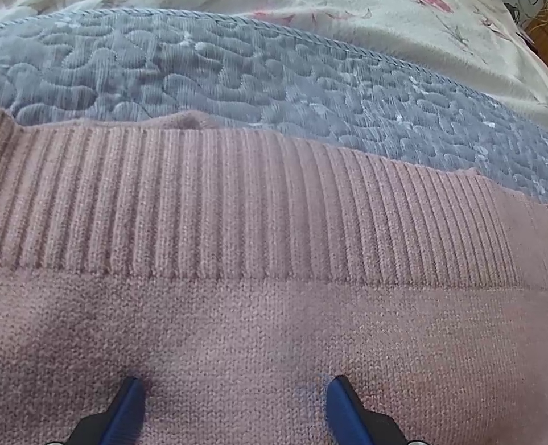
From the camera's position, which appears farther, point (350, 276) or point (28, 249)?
point (350, 276)

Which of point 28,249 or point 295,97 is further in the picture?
point 295,97

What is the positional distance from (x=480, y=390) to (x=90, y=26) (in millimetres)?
330

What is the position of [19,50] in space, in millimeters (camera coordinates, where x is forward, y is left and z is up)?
(164, 156, 124)

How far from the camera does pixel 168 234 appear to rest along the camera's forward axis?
5.04 inches

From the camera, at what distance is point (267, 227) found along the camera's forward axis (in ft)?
0.462

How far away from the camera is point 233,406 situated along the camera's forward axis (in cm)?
10.6

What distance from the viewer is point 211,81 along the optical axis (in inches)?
8.79

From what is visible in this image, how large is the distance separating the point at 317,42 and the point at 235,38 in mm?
80

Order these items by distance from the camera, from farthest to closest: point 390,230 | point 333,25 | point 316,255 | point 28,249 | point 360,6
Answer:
point 360,6 → point 333,25 → point 390,230 → point 316,255 → point 28,249

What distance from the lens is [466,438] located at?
12.9 cm

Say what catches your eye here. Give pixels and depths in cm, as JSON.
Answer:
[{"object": "grey quilt", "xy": [178, 58], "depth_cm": 21.4}]

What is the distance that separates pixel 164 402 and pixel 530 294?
0.237 meters

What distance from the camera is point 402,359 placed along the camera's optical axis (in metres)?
0.136

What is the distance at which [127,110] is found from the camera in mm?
189

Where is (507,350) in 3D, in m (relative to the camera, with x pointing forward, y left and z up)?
(0.160, -0.138, -0.065)

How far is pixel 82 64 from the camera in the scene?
0.181 m

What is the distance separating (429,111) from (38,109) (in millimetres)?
318
